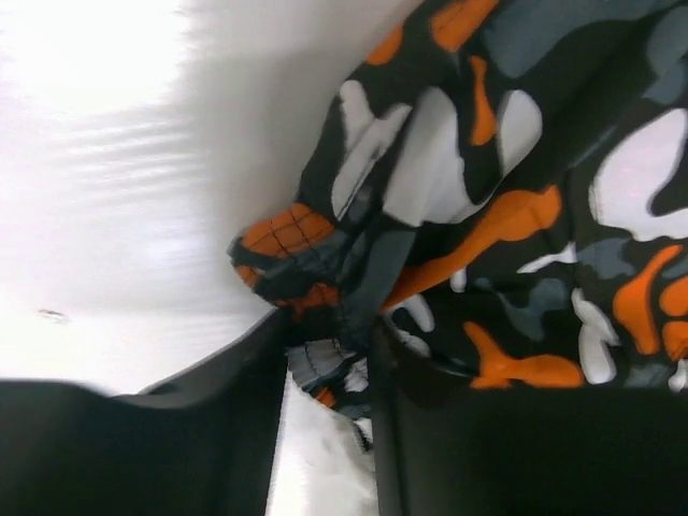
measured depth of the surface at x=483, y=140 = 11cm
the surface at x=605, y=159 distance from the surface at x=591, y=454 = 12cm
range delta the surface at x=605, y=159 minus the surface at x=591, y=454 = 9cm
